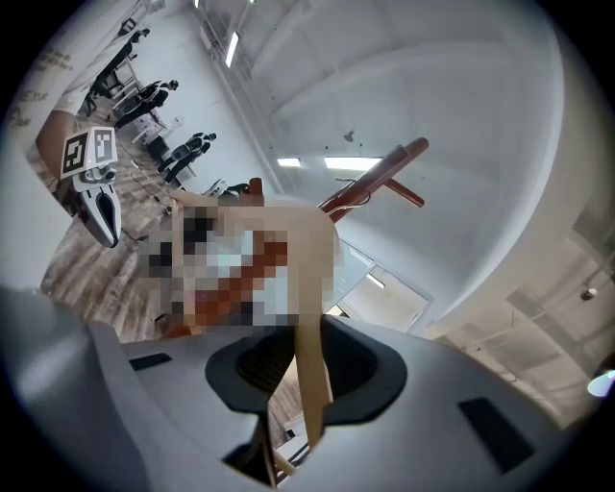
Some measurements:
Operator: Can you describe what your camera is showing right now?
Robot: My gripper's dark fingertips are around a pale, curved wooden-looking piece in front of a reddish-brown wooden stand, in a large white room with a wood-look floor and other equipment in the background.
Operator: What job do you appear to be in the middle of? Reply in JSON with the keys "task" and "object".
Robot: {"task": "handling a pale curved piece near a reddish-brown wooden stand, possibly hanging it up or taking it down", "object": "pale, curved wooden-looking piece"}
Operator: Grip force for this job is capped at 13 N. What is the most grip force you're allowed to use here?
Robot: 13 N
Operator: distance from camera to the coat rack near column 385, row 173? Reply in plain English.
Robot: The photo places the coat rack near column 385, row 173 at a depth of 0.21 metres.
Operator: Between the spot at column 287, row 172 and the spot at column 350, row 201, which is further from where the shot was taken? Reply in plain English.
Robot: Depth comparison of the spot at column 350, row 201 and the spot at column 287, row 172: the farther is the spot at column 287, row 172.
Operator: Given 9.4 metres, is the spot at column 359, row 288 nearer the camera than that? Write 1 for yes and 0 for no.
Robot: 1
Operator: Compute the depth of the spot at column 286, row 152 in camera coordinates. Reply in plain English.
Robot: The photo places the spot at column 286, row 152 at a depth of 4.11 metres.
